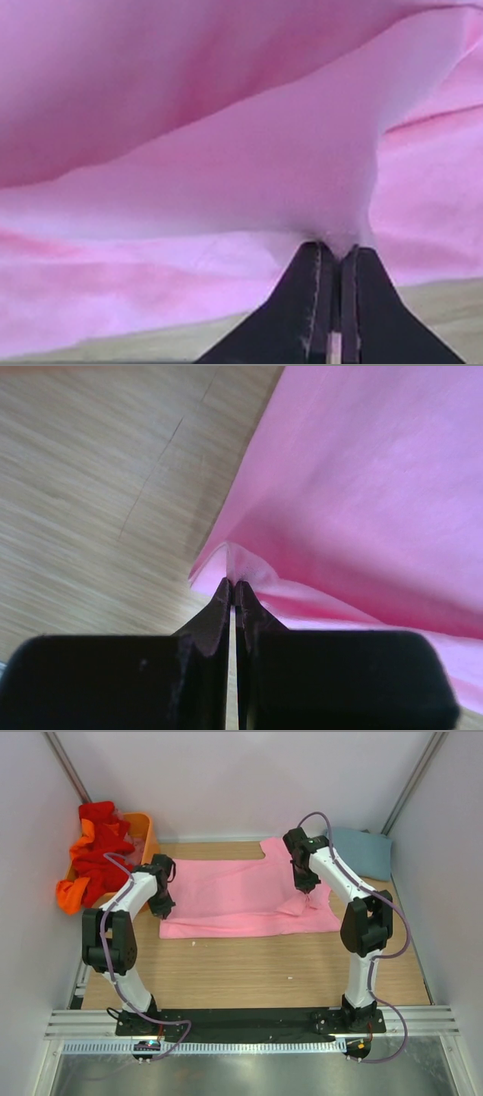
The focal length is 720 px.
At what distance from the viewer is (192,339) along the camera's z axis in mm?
302

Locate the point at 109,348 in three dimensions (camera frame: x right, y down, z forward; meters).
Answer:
(-0.051, 0.066, 0.300)

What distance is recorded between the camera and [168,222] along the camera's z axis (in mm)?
235

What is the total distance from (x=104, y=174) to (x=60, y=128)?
0.023 metres

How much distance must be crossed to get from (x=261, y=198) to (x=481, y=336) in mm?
157

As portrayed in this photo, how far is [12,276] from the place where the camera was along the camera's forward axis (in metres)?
0.268

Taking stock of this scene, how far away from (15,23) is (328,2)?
0.098 meters

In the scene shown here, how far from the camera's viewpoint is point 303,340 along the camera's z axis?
9.0 cm

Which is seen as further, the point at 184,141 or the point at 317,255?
the point at 184,141

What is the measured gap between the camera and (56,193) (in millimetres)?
241

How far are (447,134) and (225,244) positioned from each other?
87 mm

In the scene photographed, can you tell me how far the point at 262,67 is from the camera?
0.245 meters

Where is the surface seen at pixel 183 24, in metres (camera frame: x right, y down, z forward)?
(-0.018, -0.050, 0.236)

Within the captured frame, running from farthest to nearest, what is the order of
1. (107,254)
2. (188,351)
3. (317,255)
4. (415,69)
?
(188,351)
(107,254)
(415,69)
(317,255)

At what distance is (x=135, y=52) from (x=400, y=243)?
11.9 centimetres

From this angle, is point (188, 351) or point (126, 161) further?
point (188, 351)

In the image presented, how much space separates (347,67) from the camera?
0.773 feet

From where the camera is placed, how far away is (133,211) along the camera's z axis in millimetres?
236

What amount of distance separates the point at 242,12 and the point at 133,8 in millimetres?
34

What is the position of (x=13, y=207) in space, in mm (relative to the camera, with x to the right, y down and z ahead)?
(-71, 8, 241)

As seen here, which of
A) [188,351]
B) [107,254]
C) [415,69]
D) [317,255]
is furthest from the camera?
[188,351]

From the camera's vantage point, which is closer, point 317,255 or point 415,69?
point 317,255

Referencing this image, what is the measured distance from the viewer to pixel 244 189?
0.736 ft
